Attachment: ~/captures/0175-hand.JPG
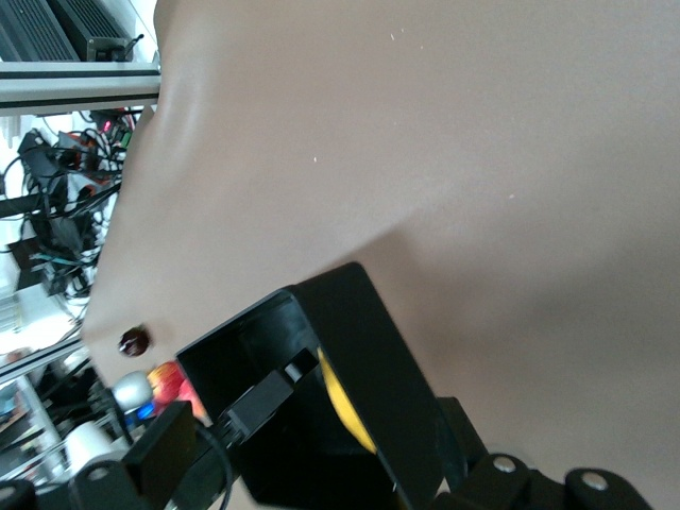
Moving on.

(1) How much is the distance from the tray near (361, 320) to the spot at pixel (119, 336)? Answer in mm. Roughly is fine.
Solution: 923
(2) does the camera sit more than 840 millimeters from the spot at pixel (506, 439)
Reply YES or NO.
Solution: NO
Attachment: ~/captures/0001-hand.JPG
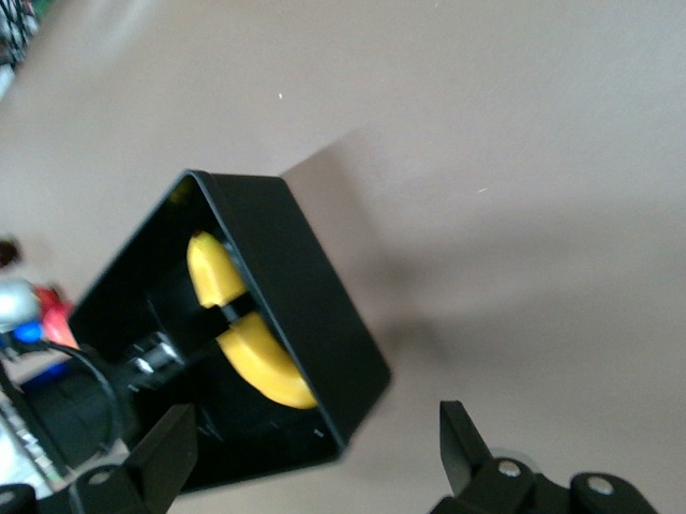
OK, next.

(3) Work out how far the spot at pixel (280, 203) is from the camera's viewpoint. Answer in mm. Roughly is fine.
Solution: 352
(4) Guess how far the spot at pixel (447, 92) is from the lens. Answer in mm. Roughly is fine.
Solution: 287
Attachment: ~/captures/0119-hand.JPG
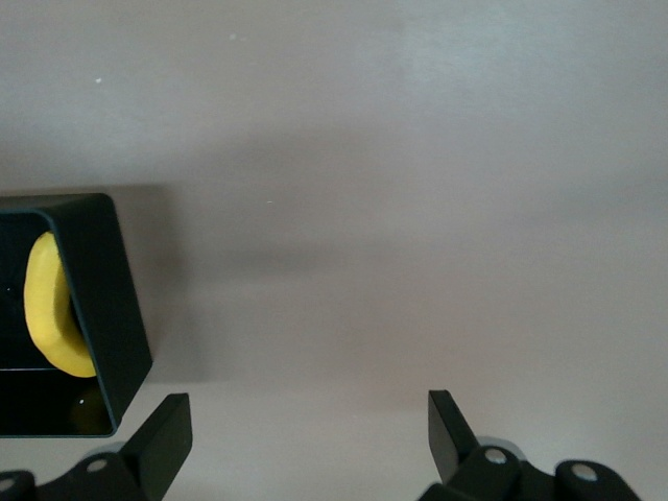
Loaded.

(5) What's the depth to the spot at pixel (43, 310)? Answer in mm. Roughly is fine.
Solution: 436
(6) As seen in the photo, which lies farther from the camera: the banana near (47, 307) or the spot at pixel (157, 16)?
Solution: banana near (47, 307)
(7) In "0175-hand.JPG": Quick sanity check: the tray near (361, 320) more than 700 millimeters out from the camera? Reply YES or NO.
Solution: NO
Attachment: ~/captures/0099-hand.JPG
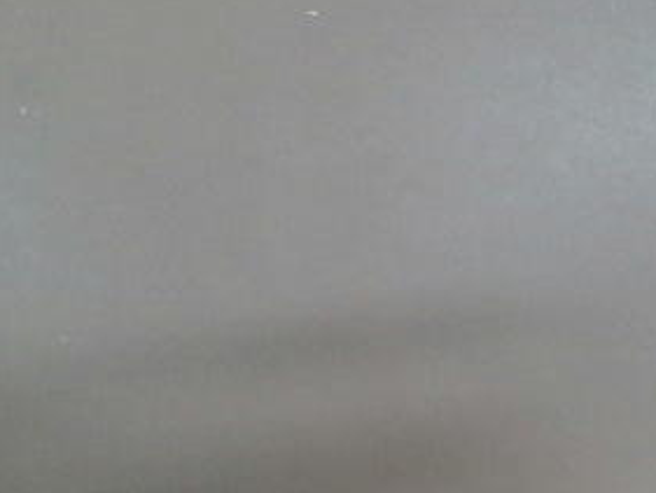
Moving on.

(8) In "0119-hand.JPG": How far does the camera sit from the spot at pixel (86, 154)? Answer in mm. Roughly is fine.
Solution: 409
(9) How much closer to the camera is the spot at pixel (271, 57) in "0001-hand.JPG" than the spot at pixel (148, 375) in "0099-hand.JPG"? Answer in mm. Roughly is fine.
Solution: 291
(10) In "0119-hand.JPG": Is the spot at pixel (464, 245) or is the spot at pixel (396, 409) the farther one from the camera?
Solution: spot at pixel (396, 409)
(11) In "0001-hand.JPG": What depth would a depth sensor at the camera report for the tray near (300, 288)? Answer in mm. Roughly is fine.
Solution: 313
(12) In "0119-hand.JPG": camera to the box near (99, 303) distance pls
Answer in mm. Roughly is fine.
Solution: 388
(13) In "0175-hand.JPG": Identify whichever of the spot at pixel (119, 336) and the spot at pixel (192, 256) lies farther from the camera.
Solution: spot at pixel (119, 336)
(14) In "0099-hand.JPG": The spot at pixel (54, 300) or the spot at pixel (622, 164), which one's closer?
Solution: spot at pixel (622, 164)
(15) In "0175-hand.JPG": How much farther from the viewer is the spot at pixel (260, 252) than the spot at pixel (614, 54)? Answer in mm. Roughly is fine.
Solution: 292
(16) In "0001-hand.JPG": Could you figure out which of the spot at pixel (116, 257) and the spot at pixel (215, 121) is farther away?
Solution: spot at pixel (215, 121)
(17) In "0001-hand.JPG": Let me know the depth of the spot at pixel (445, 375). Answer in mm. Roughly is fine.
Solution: 341
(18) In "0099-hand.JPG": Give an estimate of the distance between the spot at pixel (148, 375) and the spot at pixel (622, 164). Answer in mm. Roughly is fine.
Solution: 353
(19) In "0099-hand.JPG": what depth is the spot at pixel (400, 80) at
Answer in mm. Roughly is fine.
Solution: 601
